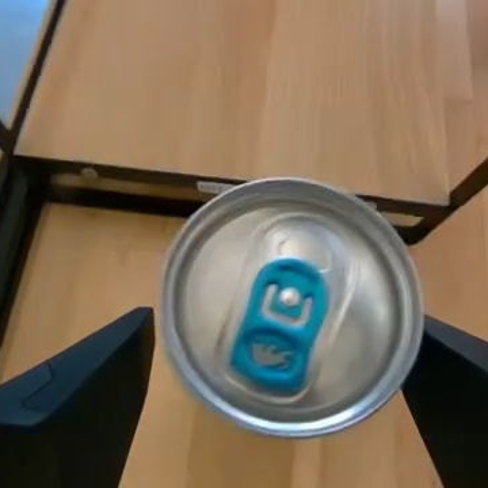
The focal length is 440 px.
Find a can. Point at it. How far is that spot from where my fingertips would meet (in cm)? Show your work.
Where the fingertips would meet: pixel (269, 325), depth ≈ 11.0 cm
Can: pixel (293, 311), depth ≈ 8.3 cm
Forward = object depth - fingertip depth = 8.3 - 11.0 = -2.7 cm
Right of the fingertips ≈ 0.2 cm
Down from the fingertips ≈ -0.7 cm
Total distance = √(forward² + right² + down²) = √((-2.7)² + 0.2² + (-0.7)²) = 2.8 cm
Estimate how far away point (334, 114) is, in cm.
20.5
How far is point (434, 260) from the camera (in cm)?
22.7
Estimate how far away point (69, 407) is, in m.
0.06
